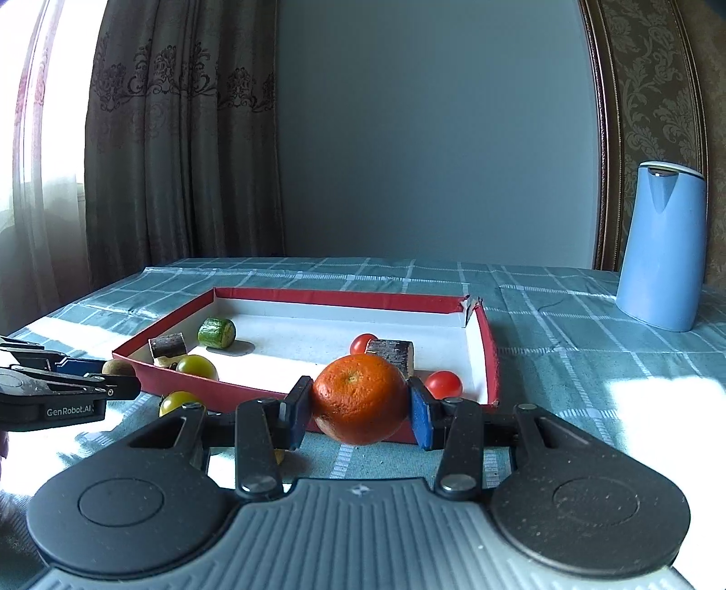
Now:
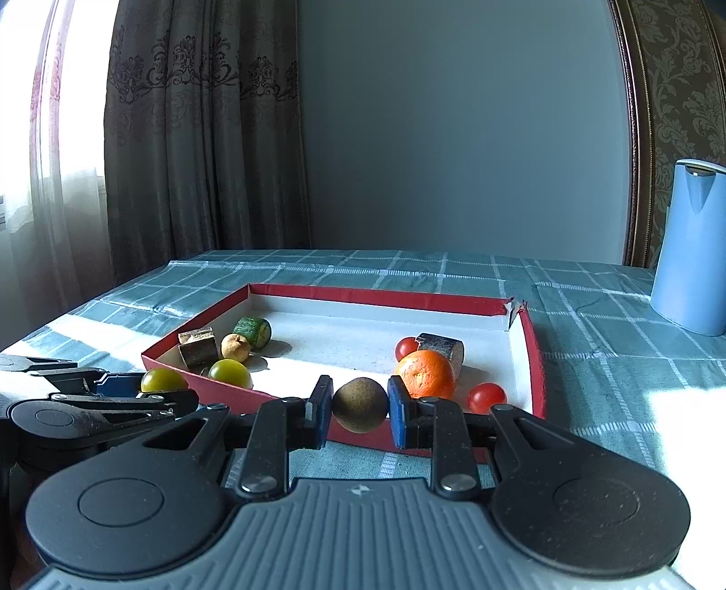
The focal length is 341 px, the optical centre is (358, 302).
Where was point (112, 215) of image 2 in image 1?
[90, 222]
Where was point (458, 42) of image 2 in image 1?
[432, 55]
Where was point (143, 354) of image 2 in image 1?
[114, 352]
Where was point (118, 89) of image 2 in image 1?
[100, 97]
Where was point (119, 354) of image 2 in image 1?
[95, 352]
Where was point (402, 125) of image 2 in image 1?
[374, 137]
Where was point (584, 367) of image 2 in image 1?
[543, 361]
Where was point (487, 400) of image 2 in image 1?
[442, 387]
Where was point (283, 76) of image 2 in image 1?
[260, 88]
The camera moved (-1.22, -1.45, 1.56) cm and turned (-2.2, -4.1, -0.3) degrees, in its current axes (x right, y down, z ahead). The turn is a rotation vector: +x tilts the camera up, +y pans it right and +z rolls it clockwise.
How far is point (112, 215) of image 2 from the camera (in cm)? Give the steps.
In image 1: (90, 222)
Lens distortion: too large to triangulate
Estimated depth ~ 73.4 cm
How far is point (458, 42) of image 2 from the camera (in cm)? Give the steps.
In image 1: (432, 55)
Lens distortion: too large to triangulate
Estimated depth ~ 87.8 cm
